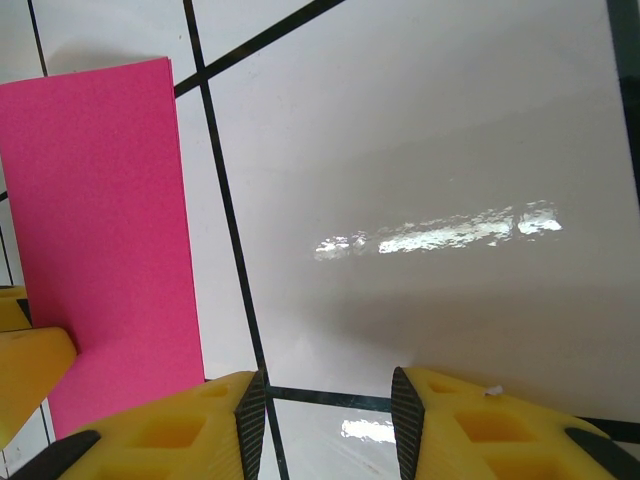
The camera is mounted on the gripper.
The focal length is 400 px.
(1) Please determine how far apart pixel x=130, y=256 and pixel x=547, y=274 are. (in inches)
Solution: 5.2
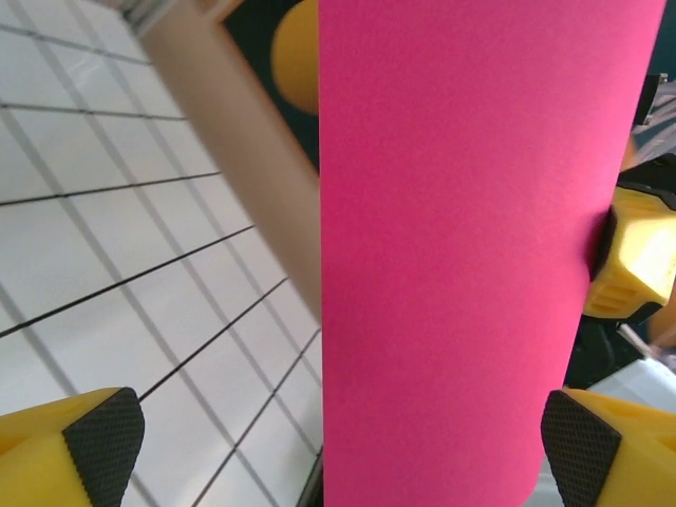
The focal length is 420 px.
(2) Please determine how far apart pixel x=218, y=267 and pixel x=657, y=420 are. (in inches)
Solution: 20.4
